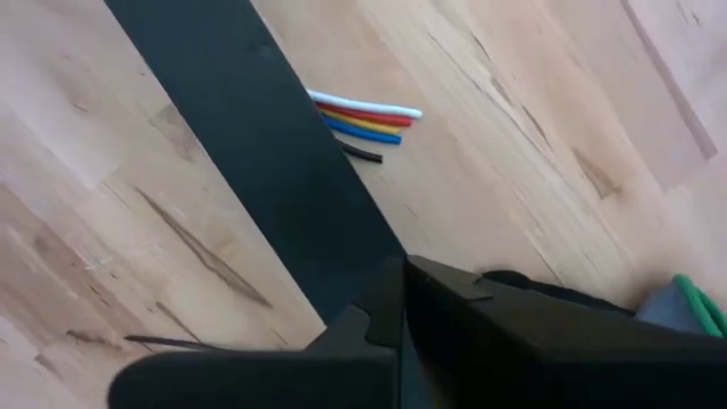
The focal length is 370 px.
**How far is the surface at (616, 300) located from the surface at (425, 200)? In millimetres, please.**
145

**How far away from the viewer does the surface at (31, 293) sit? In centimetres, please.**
20.3

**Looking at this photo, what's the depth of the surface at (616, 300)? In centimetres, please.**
23.9

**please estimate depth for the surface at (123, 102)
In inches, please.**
7.7

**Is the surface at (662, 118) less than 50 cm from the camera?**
Yes.

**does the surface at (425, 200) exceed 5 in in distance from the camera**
Yes.

